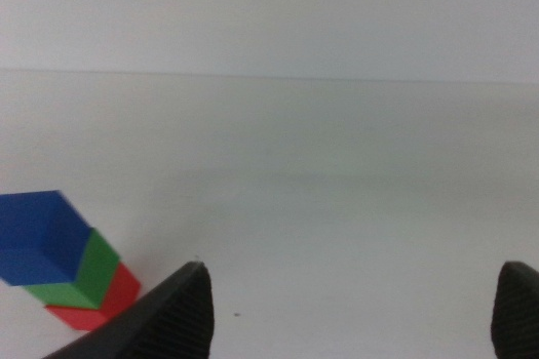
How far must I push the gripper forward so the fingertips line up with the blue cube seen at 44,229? 7.3 inches.
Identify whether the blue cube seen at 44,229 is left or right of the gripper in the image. Left.
